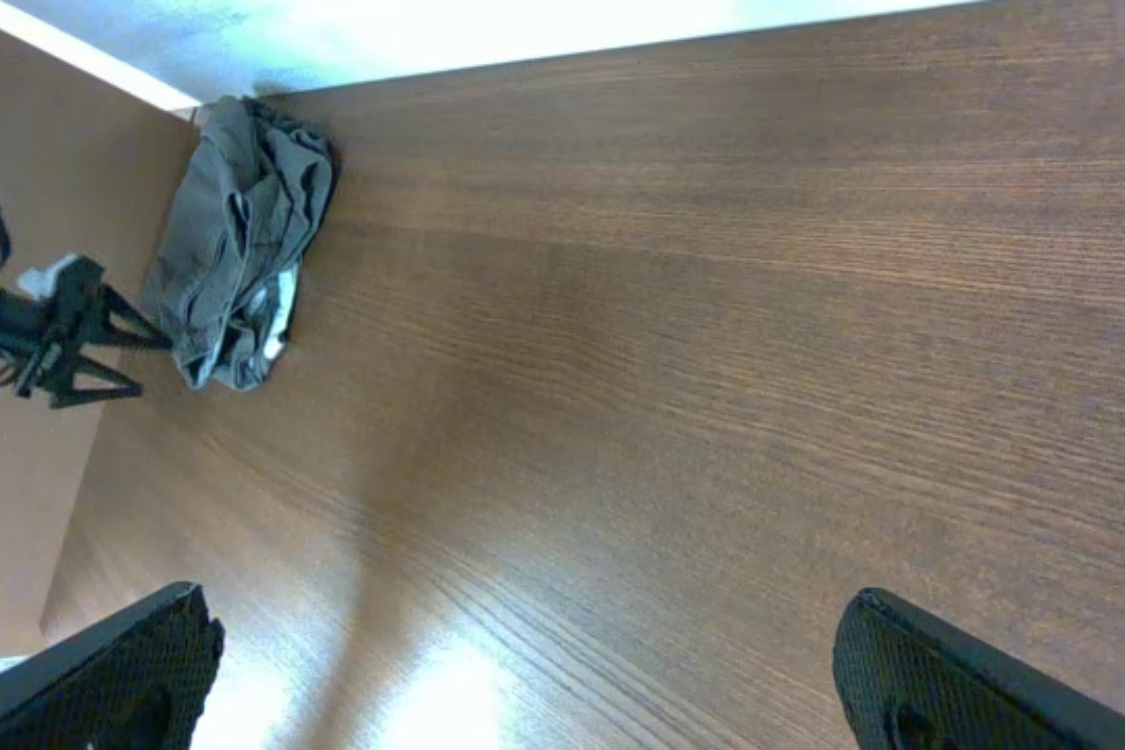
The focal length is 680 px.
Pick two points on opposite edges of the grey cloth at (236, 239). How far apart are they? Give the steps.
Real span ≈ 31.5 cm
Endpoints: (190, 383), (277, 113)
Apparent span = √((277 − 190)² + (383 − 113)²) = 284 px
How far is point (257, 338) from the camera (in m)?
0.70
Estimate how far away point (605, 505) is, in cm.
41.5
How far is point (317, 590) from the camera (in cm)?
57.8
